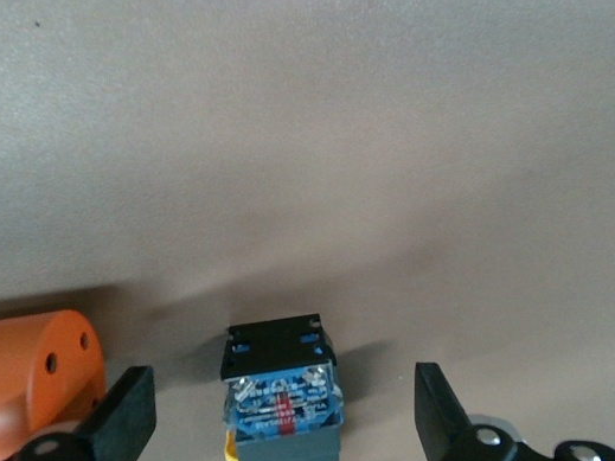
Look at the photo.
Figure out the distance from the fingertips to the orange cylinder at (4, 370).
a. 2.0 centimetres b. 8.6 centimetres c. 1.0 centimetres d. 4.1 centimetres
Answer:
b
